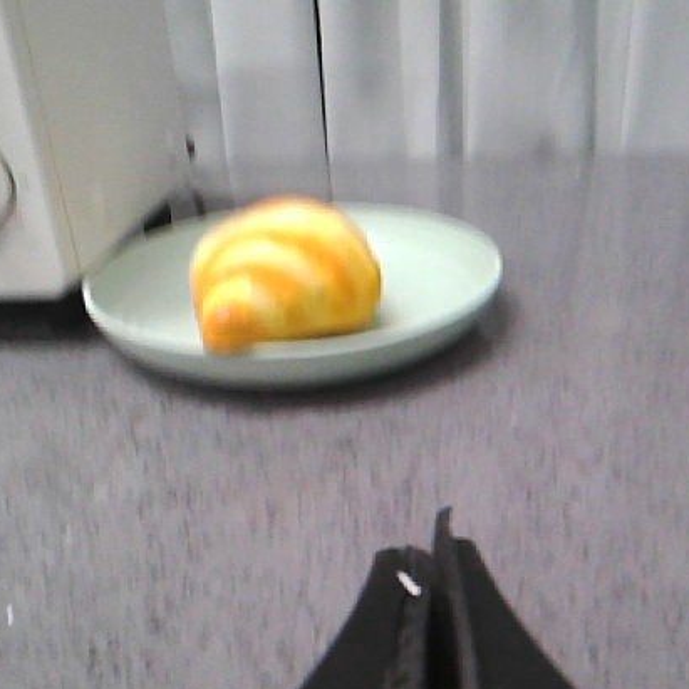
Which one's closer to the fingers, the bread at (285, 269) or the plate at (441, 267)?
the bread
